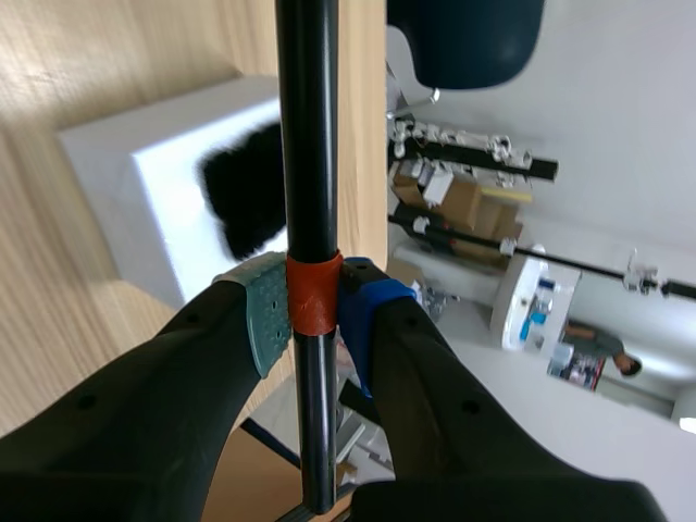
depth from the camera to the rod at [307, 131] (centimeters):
9.7
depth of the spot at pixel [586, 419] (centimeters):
208.6
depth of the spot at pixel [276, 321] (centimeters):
11.5
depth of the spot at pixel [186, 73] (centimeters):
30.3
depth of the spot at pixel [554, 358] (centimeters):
222.6
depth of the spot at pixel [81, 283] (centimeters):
28.4
